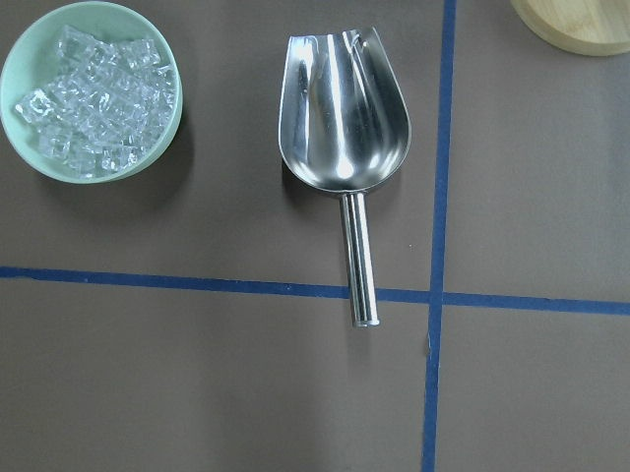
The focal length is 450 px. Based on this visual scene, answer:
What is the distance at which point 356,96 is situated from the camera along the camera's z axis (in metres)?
0.357

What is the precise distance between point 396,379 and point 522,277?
0.425 ft

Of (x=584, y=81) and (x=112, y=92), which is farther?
(x=584, y=81)

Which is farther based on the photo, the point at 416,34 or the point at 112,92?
the point at 416,34

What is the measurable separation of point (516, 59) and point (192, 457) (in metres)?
0.419

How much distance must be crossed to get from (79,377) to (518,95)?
0.429 meters

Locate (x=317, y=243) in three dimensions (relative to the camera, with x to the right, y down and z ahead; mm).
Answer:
(1, 7, 374)

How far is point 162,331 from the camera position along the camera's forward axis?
1.229 ft

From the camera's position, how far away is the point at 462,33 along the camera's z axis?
0.378m

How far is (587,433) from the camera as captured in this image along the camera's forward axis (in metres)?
0.355

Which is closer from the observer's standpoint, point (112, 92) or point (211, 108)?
point (112, 92)

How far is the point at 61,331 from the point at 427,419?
308 mm

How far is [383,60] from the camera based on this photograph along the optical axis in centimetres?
35.1

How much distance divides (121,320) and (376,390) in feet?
0.711

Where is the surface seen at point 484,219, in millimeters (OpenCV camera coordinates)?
(136, -12, 368)

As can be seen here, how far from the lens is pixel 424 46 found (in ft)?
1.244

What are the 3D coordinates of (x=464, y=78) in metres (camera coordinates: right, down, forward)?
(0.122, -0.129, 0.376)

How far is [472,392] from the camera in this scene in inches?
14.20

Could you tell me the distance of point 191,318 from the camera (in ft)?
1.228

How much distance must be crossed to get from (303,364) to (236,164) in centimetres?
17.3

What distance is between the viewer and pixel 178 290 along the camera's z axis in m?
0.376
